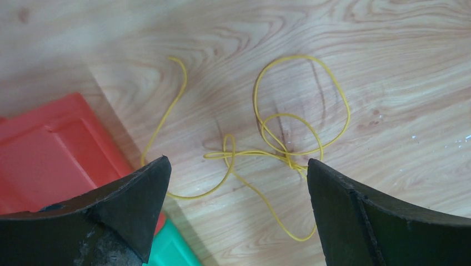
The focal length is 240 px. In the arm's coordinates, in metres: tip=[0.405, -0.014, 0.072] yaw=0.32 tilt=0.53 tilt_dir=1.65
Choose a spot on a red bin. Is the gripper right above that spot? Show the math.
Red bin: at (55, 149)
Spot straight below the gripper: (227, 127)
Gap right in the picture: about -0.115 m
Gap up in the picture: about 0.005 m (measured parallel to the ground, though from here the point appears below the landing spot)
Picture right, in the arm's axes = (cos(yaw), sin(yaw)) = (cos(0.32), sin(0.32)) = (0.949, 0.315)
Picture up, in the arm's axes = (-sin(yaw), cos(yaw)) = (-0.315, 0.949)
Move = gap right * picture right + gap up * picture up = -0.115 * (0.949, 0.315) + 0.005 * (-0.315, 0.949) = (-0.111, -0.031) m
Target = tip + move = (0.405, -0.014) + (-0.111, -0.031) = (0.294, -0.045) m
Length of the move = sqrt((-0.111)^2 + (-0.031)^2) = 0.115 m
Lined up (within 0.02 m)? 0.115 >= 0.02, so no
